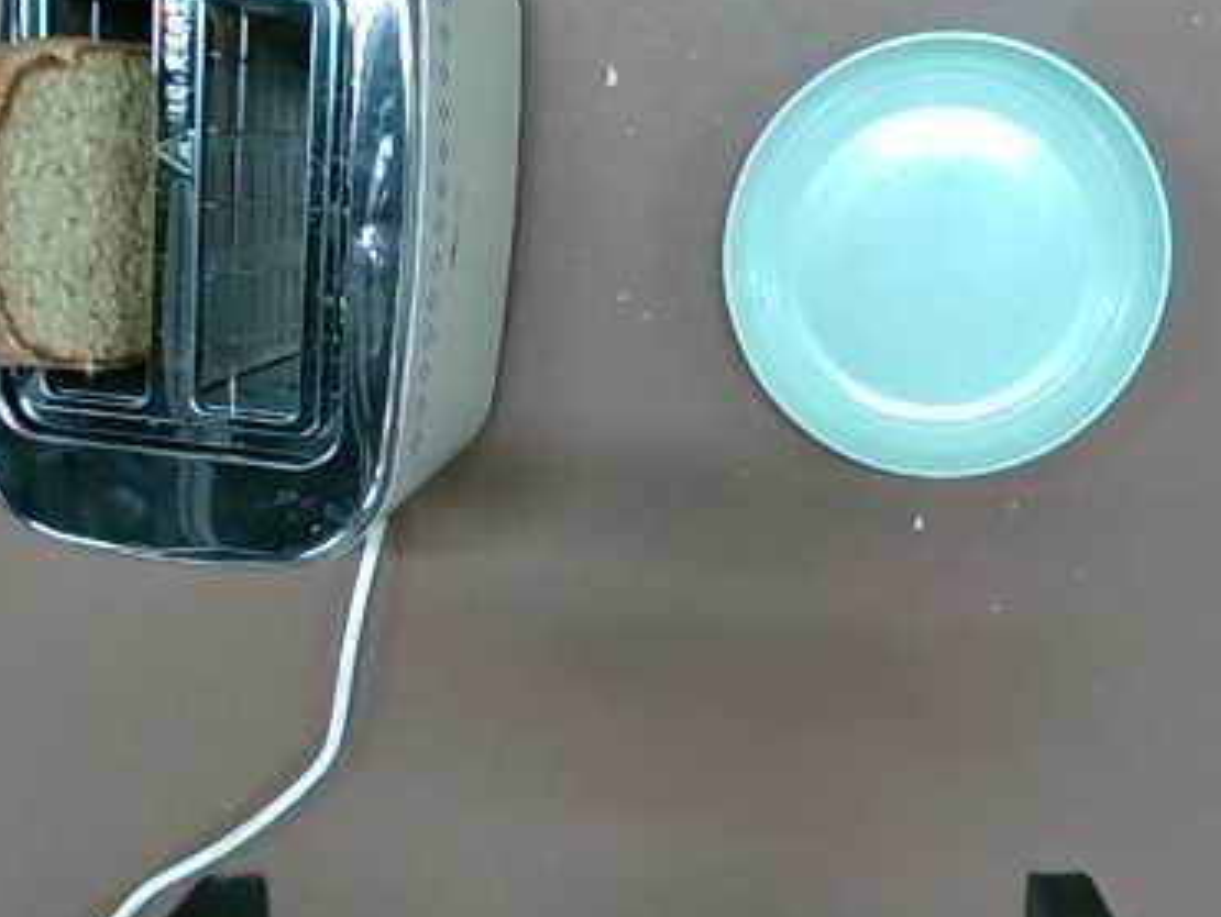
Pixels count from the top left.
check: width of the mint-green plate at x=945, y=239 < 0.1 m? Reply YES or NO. NO.
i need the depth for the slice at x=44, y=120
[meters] Close to 0.388 m.
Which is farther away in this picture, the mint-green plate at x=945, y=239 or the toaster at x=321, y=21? The more distant is the mint-green plate.
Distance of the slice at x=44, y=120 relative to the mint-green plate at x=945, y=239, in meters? Best guess: 0.365 m.
